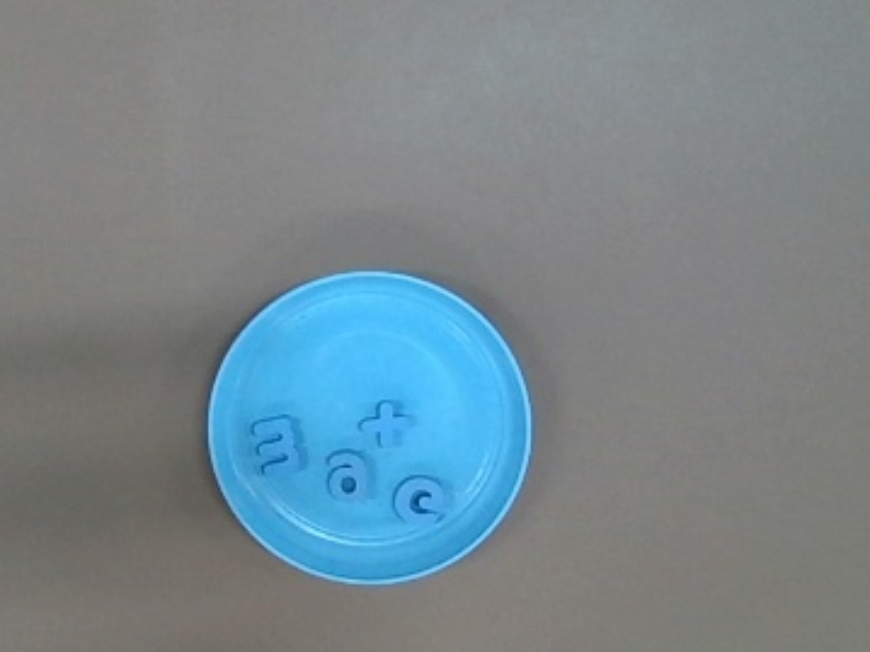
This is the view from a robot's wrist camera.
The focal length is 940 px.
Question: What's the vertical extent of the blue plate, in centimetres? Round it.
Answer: About 2cm

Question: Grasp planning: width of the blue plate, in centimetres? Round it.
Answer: About 20cm

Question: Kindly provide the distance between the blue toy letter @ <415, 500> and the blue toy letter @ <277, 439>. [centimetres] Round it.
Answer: About 10cm

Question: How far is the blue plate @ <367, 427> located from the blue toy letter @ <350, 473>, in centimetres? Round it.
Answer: About 3cm

